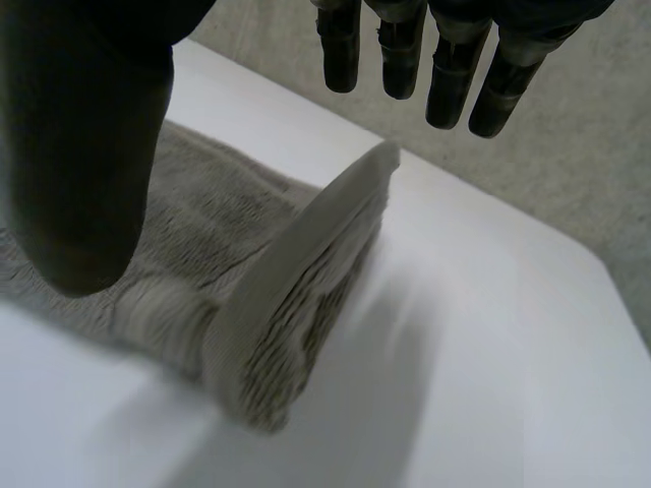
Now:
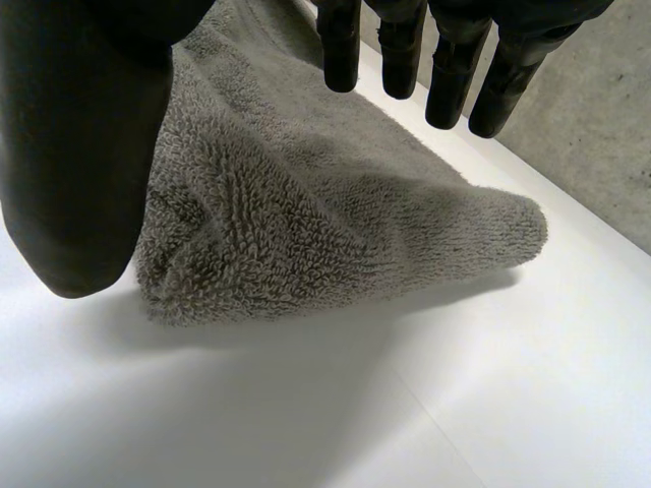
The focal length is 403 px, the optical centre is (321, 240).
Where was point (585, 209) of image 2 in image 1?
[318, 108]
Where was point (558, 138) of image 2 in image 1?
[285, 51]
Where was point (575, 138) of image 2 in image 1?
[296, 48]
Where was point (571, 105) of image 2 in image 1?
[284, 19]
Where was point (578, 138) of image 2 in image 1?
[298, 48]
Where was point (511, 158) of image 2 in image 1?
[250, 77]
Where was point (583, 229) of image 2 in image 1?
[305, 121]
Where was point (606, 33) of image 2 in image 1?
out of view
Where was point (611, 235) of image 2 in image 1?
[337, 123]
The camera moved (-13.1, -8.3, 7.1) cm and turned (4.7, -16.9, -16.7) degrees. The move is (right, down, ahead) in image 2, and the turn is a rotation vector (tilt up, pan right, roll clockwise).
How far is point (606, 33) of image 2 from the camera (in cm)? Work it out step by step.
In image 1: out of view, so can't triangulate
Depth by eye ≈ 52.7 cm
